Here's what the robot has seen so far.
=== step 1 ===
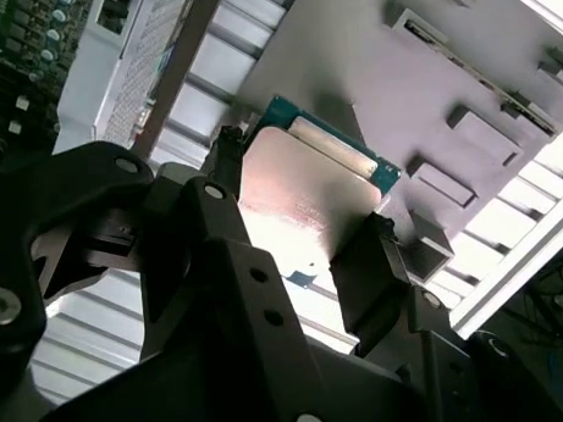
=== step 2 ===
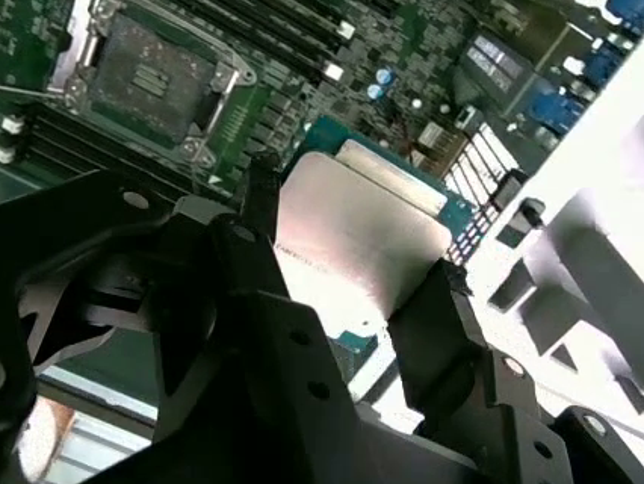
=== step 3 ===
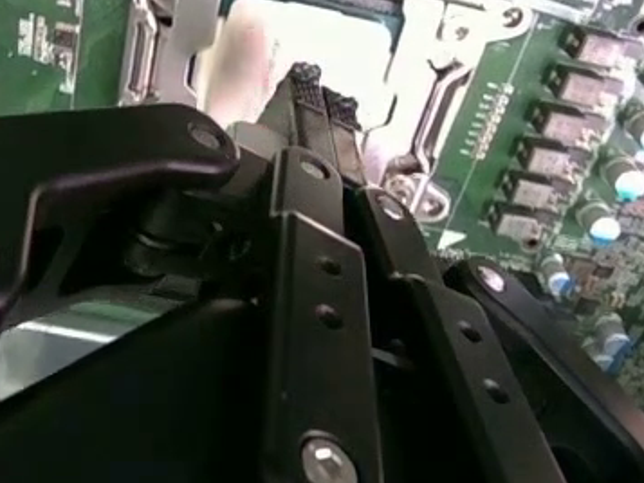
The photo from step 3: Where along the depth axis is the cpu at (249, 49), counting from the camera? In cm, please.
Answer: Close to 16.4cm.
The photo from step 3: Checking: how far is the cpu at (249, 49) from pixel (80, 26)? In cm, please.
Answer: Estimated: 4.2cm.
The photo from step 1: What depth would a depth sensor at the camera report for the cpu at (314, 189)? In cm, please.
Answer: It's about 14.8cm away.
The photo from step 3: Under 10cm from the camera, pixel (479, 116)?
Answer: No
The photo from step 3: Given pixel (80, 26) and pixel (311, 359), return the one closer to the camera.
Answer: Pixel (311, 359) is closest.
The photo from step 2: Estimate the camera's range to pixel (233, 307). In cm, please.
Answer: Maybe 9.0cm.
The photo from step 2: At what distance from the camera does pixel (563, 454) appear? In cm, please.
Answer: Pixel (563, 454) sits about 9.3cm away.
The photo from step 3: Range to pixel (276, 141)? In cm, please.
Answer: Estimated at 13.5cm.
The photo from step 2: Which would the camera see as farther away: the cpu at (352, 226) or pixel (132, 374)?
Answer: Pixel (132, 374), it's more distant.
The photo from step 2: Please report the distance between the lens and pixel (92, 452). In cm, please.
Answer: The depth is 53.0cm.
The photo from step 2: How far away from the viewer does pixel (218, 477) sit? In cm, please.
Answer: Roughly 6.7cm from the viewpoint.
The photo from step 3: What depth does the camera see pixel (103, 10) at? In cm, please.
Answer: It's 16.3cm away.
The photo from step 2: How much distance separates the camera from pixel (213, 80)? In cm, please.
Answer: That's 33.9cm.
